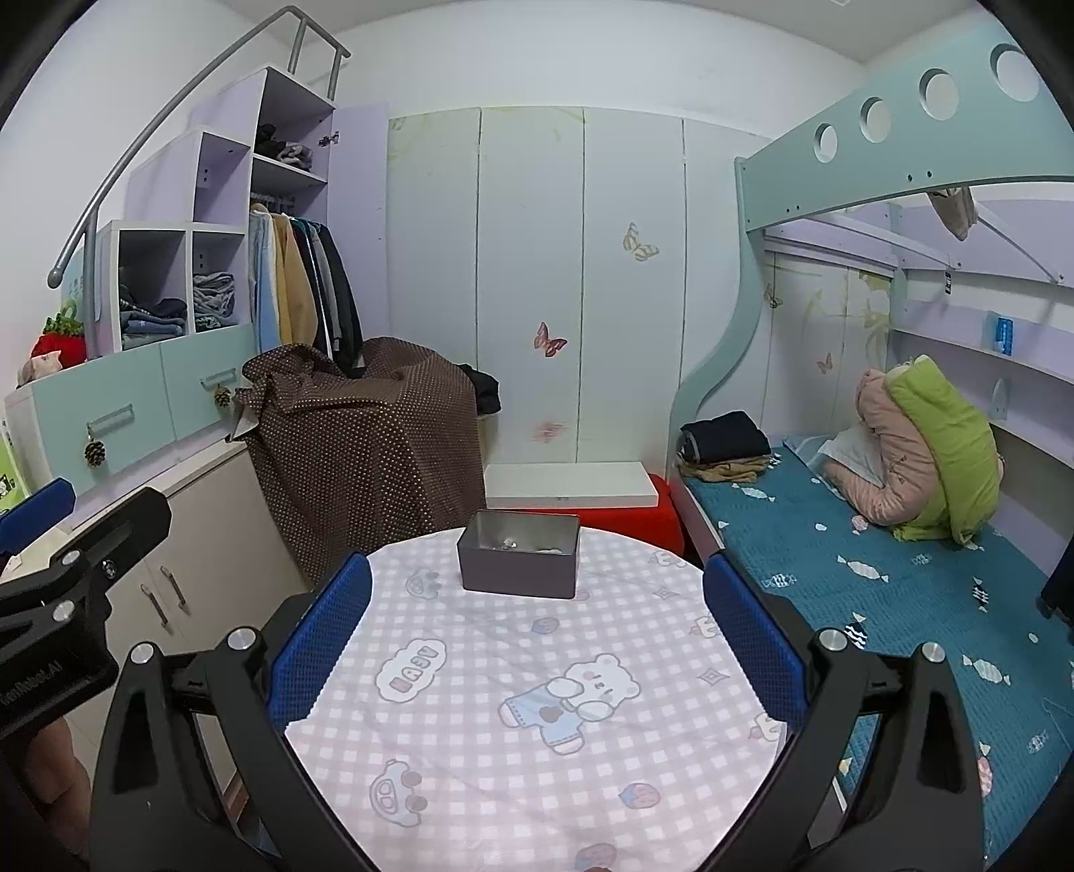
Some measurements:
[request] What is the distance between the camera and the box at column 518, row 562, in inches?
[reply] 18.4 inches
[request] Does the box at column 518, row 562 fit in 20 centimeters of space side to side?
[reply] Yep
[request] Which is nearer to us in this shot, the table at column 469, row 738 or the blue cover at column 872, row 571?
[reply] The table
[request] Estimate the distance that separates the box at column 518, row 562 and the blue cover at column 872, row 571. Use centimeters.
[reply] 100.0 centimeters
